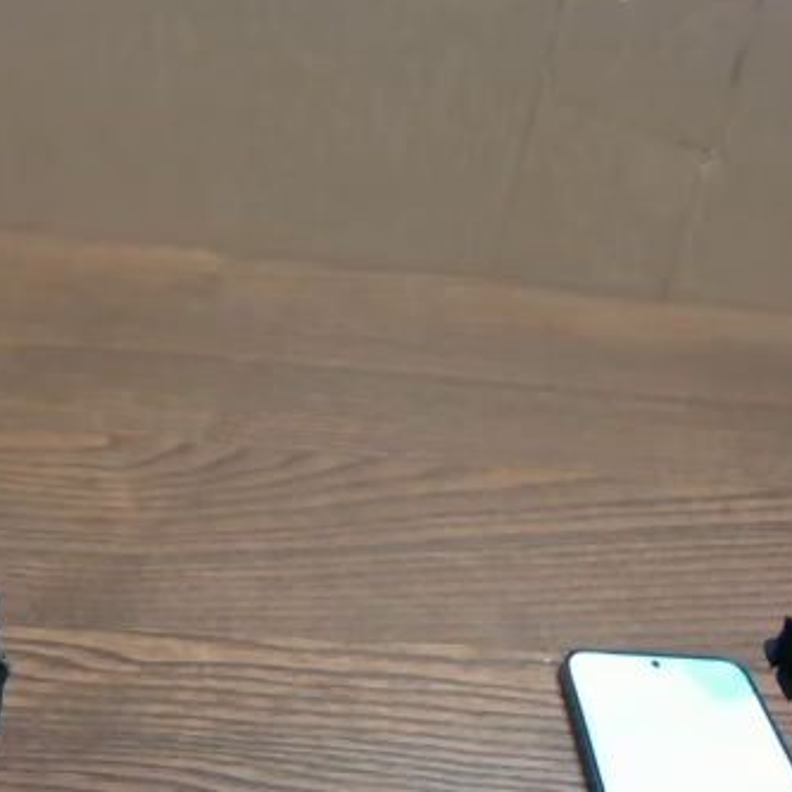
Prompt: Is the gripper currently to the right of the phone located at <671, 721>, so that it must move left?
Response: no

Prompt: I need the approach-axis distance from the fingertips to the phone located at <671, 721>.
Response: approx. 126 millimeters

